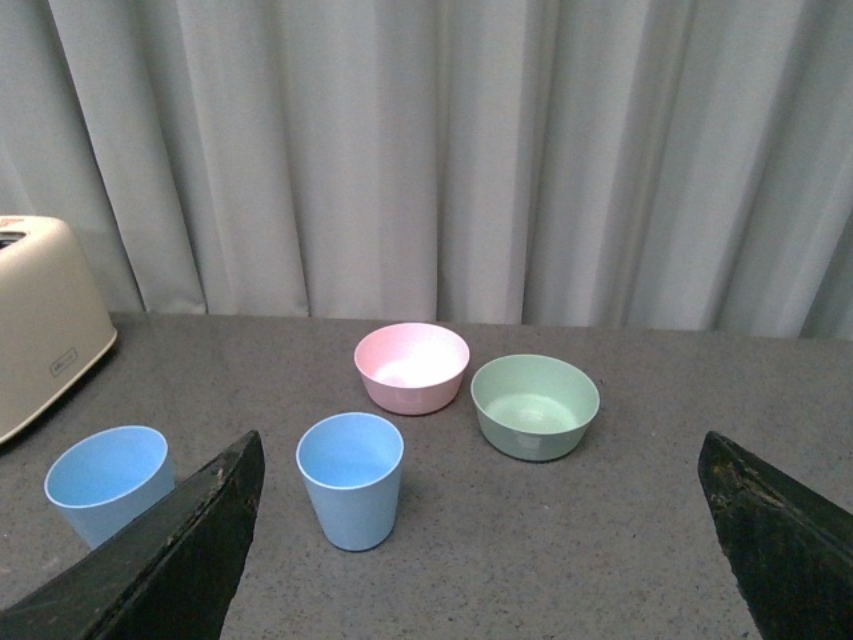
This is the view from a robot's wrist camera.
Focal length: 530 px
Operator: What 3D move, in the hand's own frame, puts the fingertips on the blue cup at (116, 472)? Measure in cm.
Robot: left 24.2, down 22.3 and forward 21.1
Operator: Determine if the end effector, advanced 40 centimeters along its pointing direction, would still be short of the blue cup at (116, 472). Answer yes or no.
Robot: No
